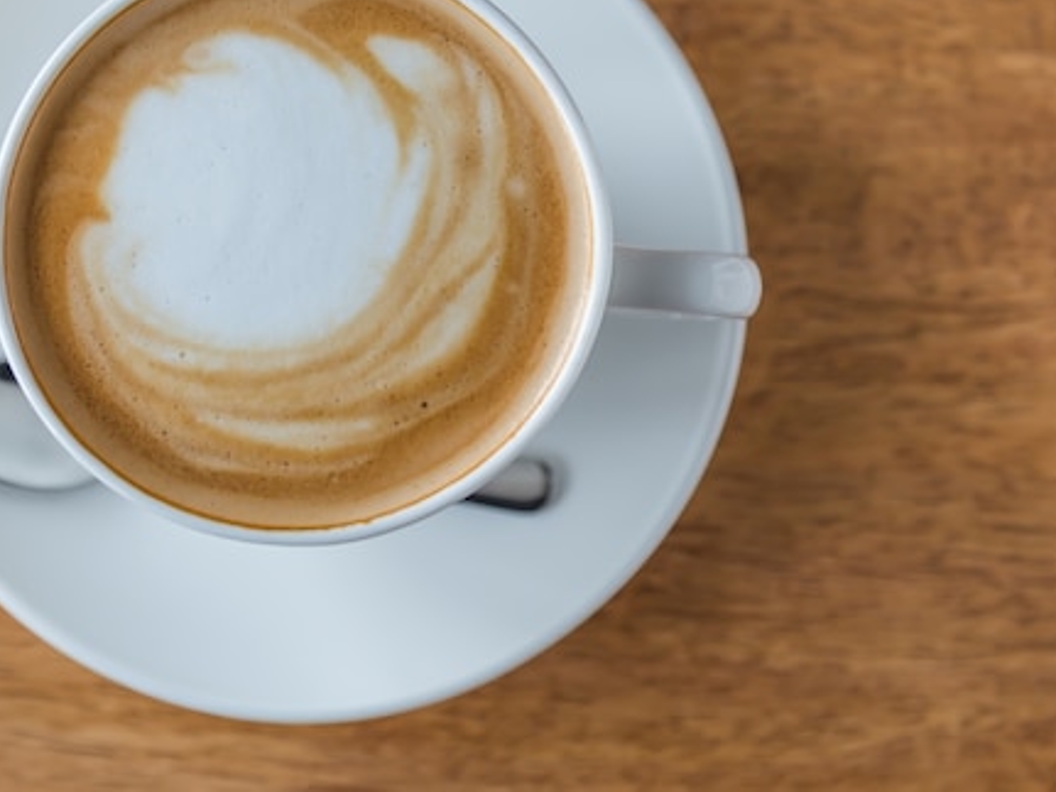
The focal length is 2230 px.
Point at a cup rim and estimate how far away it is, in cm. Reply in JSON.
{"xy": [481, 13], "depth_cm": 33.2}
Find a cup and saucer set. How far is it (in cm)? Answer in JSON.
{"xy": [383, 579], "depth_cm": 36.3}
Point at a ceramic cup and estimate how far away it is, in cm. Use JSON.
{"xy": [309, 246], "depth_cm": 33.6}
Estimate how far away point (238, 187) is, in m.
0.336
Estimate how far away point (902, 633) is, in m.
0.391
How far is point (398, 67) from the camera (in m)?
0.342
